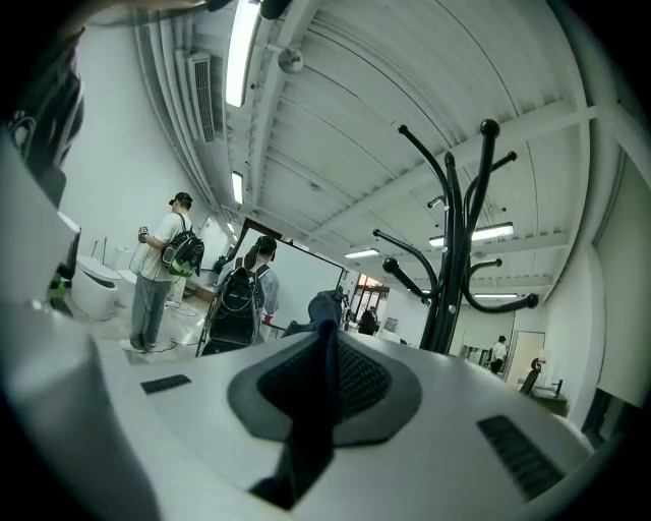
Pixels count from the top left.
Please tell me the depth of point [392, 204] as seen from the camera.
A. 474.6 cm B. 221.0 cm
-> B.
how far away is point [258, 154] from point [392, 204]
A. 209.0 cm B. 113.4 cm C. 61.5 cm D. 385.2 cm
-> A.
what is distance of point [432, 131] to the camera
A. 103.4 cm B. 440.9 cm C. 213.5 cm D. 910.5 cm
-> A.
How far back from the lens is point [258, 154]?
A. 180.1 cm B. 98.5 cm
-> A.
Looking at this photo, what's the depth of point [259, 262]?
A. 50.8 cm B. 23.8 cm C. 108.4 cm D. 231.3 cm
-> C.
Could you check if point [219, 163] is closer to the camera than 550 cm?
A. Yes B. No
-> A.
